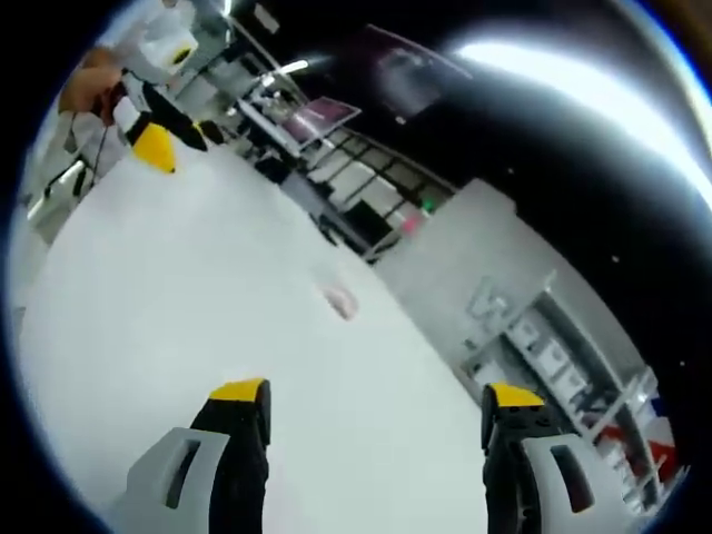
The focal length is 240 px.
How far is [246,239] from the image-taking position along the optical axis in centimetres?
29.7

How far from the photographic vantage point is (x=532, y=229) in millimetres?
2555

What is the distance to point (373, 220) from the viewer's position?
3.21 meters

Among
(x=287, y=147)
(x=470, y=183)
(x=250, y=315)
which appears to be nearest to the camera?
(x=250, y=315)

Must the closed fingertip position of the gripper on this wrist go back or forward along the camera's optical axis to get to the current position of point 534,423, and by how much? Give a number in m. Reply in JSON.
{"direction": "back", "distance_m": 0.068}

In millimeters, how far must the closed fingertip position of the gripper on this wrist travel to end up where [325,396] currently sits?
113

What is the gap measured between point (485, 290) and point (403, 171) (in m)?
2.85

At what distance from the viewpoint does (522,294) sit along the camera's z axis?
2.43 meters

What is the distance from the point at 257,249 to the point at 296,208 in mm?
510

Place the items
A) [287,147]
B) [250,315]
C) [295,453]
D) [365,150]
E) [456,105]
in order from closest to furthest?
1. [295,453]
2. [250,315]
3. [287,147]
4. [456,105]
5. [365,150]

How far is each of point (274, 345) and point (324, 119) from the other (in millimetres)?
759

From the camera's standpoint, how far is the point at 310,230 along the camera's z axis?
701 mm

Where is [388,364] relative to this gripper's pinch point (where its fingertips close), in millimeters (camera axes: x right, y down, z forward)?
(20, 108, 294)

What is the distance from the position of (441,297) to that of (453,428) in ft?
8.09

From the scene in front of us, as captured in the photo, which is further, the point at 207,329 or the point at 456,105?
the point at 456,105

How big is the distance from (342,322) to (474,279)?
266.4 centimetres

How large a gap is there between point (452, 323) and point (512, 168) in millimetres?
2100

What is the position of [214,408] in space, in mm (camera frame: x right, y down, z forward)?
(-63, 53, 67)

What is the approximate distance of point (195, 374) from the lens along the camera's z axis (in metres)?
0.11

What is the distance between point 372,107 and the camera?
0.61 m

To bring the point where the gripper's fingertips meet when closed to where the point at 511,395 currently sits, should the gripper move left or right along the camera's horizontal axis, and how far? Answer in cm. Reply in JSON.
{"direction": "right", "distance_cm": 5.2}

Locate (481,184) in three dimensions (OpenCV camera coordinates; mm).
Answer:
(1555, -1334, 2914)

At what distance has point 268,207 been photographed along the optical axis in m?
0.49

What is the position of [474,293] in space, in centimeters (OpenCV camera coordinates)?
(124.4, 18.8, 267.2)

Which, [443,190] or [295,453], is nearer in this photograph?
[295,453]

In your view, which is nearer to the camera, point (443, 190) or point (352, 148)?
point (443, 190)

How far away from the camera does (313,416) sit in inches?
6.68
